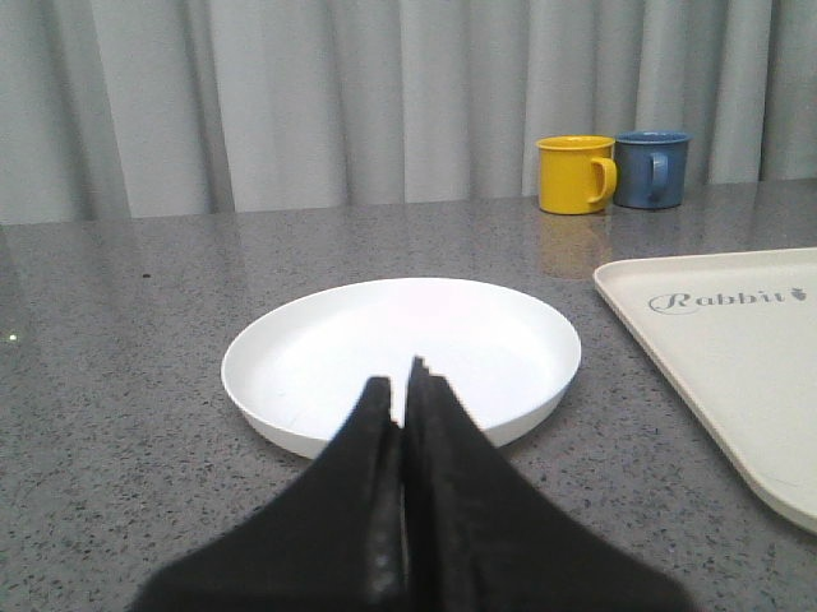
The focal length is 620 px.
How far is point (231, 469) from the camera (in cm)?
26.9
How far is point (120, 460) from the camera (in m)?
0.281
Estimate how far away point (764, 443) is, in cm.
25.9
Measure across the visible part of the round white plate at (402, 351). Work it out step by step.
Real size ≈ 17.6 cm
Edge pixels: (221, 377), (582, 353)
Apparent size = √((582 − 221)² + (377 − 353)²) = 362 px
